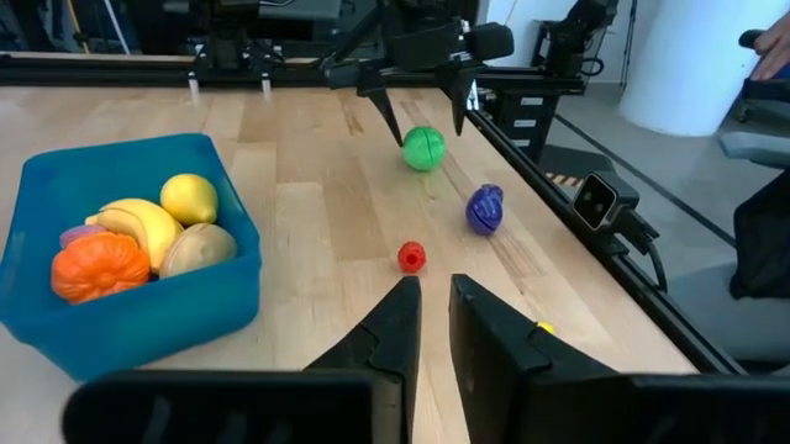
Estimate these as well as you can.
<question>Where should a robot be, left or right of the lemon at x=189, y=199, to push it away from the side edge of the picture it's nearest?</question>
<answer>left</answer>
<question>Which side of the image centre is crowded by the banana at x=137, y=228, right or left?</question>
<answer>left</answer>
